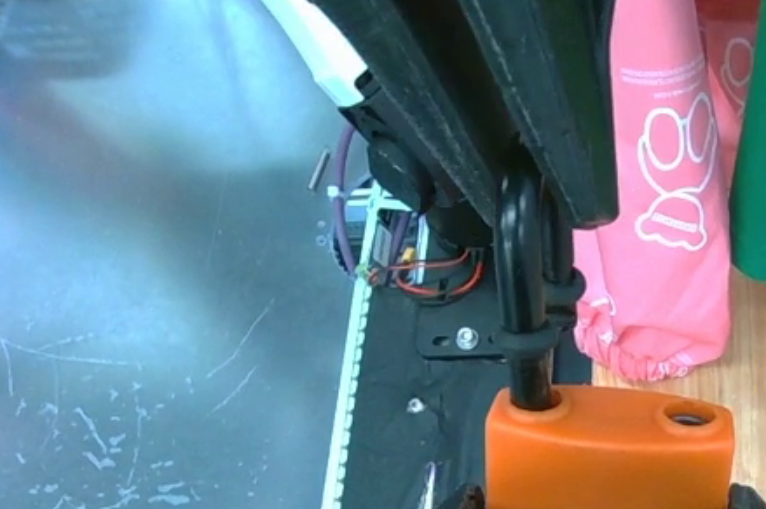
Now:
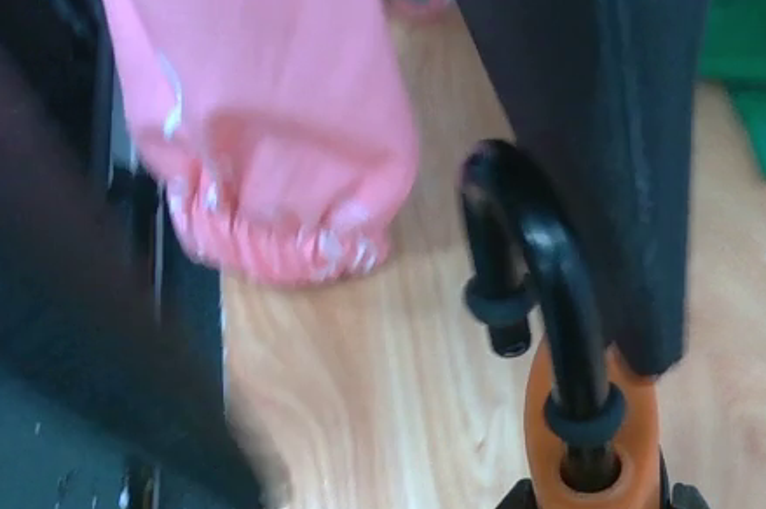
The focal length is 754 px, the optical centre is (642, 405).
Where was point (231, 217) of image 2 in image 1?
[611, 344]
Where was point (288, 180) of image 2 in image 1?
[653, 344]
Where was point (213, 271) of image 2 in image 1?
[589, 358]
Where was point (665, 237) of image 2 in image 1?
moved
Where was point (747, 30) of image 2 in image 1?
out of view
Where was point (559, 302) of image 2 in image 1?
moved
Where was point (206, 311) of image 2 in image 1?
[582, 384]
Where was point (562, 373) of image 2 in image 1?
moved
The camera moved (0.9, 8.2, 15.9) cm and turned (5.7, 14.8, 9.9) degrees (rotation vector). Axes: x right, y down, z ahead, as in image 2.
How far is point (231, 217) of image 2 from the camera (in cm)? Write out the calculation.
In image 1: (611, 344)
Lens distortion: small
Without the rotation = (611, 344) rotated by (-5.7, -14.8, -9.9) degrees = (406, 442)
Disparity in y = 442 - 217 = 225 px
Pixels from centre = 442 - 405 = 37 px
Depth = (focal length * move down - pixels from centre * move ahead) / disparity = (754 * 8.2 - 37 * 15.9) / 225 = (6182.8 - 588.3) / 225 = 5594.5 / 225 = 24.9 cm
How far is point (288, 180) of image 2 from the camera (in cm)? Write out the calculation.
In image 1: (653, 344)
Lens distortion: small
Without the rotation = (653, 344) rotated by (-5.7, -14.8, -9.9) degrees = (451, 435)
Disparity in y = 435 - 180 = 255 px
Pixels from centre = 435 - 405 = 30 px
Depth = (focal length * move down - pixels from centre * move ahead) / disparity = (754 * 8.2 - 30 * 15.9) / 255 = (6182.8 - 477) / 255 = 5705.8 / 255 = 22.4 cm
